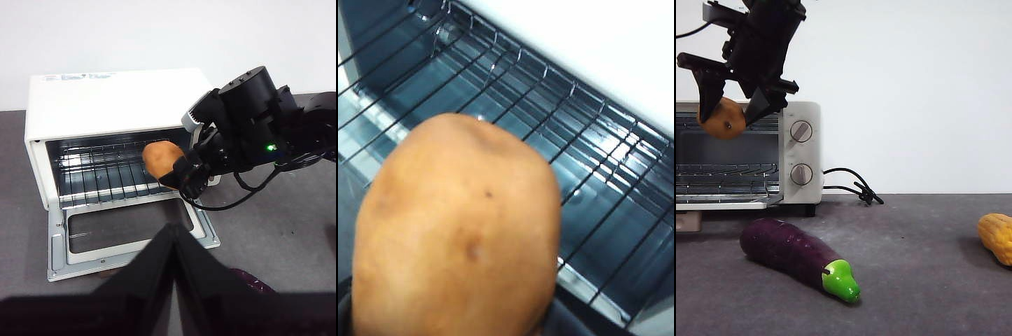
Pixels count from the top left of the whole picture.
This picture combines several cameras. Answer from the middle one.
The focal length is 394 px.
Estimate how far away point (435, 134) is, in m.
0.102
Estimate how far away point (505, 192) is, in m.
0.096
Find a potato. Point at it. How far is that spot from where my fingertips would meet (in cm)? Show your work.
Where the fingertips would meet: pixel (452, 285), depth ≈ 13.4 cm
Potato: pixel (455, 264), depth ≈ 8.9 cm
Ahead = object depth - fingertip depth = 8.9 - 13.4 = -4.5 cm
Right of the fingertips ≈ 0.1 cm
Down from the fingertips ≈ -1.3 cm
Distance = sqrt(ahead^2 + right^2 + down^2) = sqrt((-4.5)^2 + 0.1^2 + (-1.3)^2) = 4.7 cm
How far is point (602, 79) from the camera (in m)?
0.114
